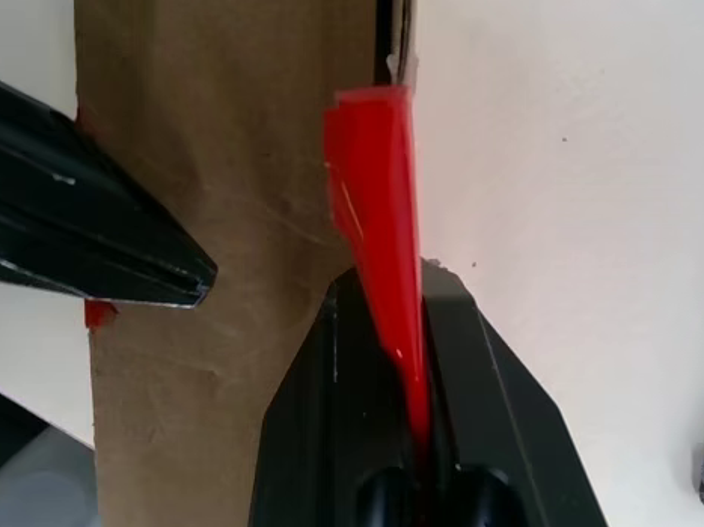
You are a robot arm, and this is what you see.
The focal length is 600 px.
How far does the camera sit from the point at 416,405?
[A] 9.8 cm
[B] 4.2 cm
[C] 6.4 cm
C
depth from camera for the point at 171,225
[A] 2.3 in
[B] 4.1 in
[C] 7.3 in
B
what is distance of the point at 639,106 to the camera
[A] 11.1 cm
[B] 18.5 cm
B
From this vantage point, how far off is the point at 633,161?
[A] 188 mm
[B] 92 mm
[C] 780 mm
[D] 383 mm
A
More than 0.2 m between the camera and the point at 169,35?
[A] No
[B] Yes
A
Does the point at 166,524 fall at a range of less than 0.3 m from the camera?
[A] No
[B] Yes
B
